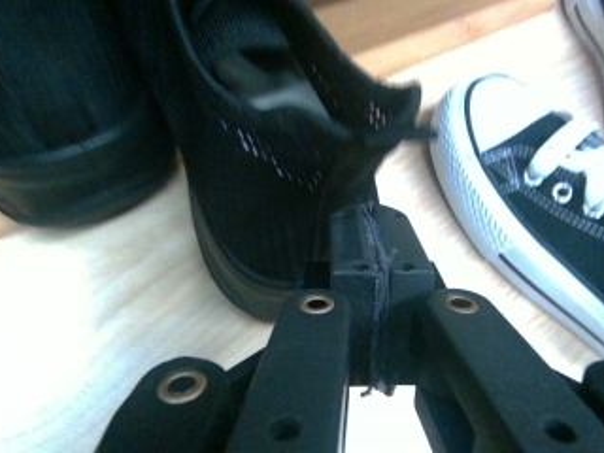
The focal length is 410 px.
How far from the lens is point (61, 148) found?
0.16 m

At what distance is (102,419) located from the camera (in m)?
0.17

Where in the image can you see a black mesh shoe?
(276, 142)

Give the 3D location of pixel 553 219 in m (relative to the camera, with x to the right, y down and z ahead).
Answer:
(0.126, -0.003, 0.197)

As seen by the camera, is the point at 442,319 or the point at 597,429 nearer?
the point at 597,429

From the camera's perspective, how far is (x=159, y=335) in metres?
0.19

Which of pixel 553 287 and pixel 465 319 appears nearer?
pixel 465 319

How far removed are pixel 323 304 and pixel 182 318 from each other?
13.2cm

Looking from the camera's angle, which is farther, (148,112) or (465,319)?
(148,112)

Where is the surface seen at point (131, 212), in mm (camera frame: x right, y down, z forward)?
(-86, -7, 213)

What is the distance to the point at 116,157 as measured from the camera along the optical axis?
17.3 centimetres

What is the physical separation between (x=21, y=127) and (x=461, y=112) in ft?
0.66

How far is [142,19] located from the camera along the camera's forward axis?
158 mm

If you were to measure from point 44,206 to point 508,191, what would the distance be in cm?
21.5

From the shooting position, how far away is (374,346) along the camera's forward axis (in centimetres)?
8.3

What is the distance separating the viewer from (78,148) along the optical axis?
0.16 metres

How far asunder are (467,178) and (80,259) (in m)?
0.20

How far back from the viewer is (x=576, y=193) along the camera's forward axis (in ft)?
0.64
